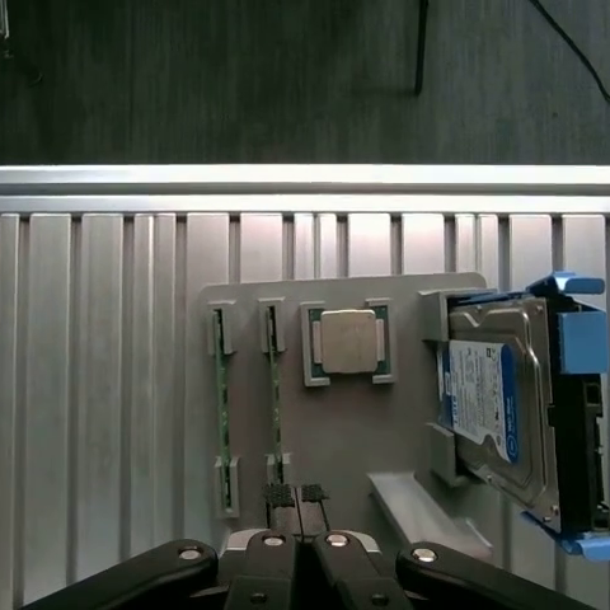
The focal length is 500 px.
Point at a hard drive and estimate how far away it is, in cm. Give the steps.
Location: (520, 362)
Endpoints: (523, 293), (524, 507)
Apparent span = sqrt((524 - 523)**2 + (507 - 293)**2) = 214 px
Physical span ~ 10.2 cm
Distance = focal length * physical span / apparent span = 500 * 10.2 / 214 = 23.8 cm
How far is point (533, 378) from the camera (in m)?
0.22
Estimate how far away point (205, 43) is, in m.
1.24
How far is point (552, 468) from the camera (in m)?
0.21
